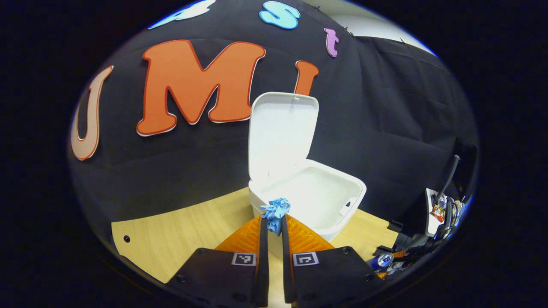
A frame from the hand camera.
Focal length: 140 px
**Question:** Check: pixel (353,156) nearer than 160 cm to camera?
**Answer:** yes

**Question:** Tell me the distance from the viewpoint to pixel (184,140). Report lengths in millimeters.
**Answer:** 316 mm from the camera.

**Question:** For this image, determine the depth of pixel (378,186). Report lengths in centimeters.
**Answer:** Estimated at 68.1 cm.

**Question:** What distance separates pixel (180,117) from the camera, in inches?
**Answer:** It's 11.1 in away.

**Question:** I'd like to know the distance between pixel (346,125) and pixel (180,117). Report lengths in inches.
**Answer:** approx 32.7 in

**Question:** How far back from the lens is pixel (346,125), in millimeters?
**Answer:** Somewhere near 738 mm.

